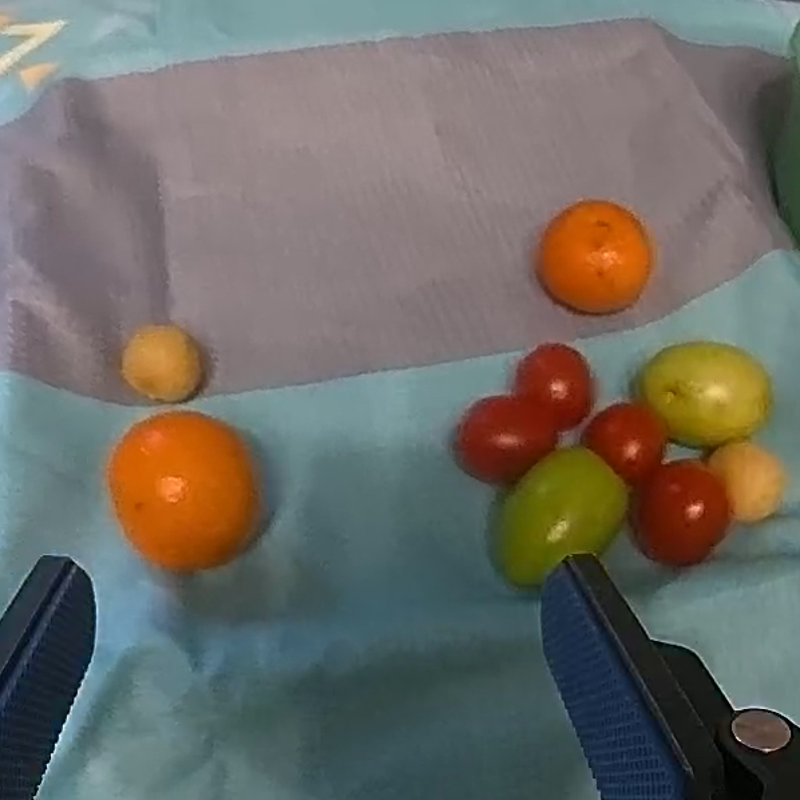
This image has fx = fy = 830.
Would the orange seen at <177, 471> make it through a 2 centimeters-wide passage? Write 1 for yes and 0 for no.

0

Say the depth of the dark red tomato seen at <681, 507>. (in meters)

0.222 meters

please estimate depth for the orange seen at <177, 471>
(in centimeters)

21.5 centimeters

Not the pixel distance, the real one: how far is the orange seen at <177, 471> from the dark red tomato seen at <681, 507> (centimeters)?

14.4 centimeters

